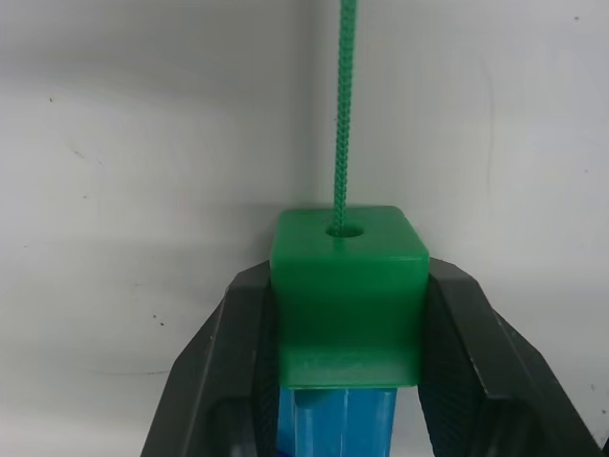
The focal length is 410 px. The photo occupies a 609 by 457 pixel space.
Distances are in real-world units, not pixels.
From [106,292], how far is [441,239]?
3.37 inches

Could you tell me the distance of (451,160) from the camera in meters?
0.09

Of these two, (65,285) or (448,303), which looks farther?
(65,285)

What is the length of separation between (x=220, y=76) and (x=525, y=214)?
0.240 feet

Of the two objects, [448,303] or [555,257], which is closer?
[448,303]

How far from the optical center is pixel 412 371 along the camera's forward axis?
8.0cm

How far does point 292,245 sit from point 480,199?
4.5 centimetres

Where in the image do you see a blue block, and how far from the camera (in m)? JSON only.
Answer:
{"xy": [338, 447], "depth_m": 0.101}

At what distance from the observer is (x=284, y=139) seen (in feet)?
0.29

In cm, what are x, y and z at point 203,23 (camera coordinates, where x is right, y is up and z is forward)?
(-1.9, 4.0, 7.9)

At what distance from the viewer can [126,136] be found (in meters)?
0.09

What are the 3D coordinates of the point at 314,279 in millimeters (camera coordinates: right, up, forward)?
(2, -9, 74)

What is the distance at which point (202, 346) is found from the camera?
0.220 ft

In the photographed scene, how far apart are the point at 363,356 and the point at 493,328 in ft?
0.08

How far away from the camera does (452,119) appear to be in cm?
8.5

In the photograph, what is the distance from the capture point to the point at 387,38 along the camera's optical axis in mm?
79

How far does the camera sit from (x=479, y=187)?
9.1 cm

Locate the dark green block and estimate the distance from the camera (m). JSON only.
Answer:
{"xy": [348, 297], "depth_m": 0.074}
